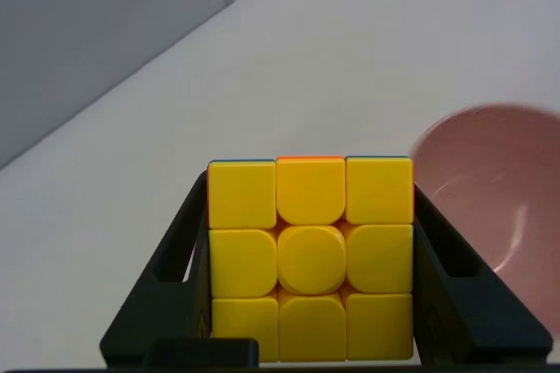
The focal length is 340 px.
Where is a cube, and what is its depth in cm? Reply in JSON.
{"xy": [240, 179], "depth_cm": 9.8}
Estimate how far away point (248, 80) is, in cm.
34.6
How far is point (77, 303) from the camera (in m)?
0.276
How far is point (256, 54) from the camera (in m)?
0.358
